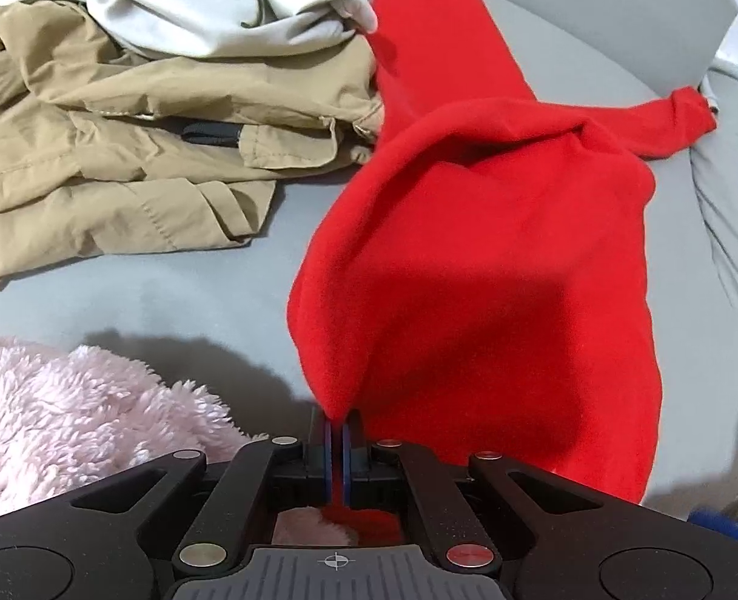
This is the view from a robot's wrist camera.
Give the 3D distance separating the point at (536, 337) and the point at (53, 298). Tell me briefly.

Around 22.8 cm.

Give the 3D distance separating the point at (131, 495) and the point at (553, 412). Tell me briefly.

Around 19.2 cm.

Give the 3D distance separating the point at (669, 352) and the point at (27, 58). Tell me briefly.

Around 45.4 cm.

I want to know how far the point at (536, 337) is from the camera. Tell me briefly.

About 21.7 cm.

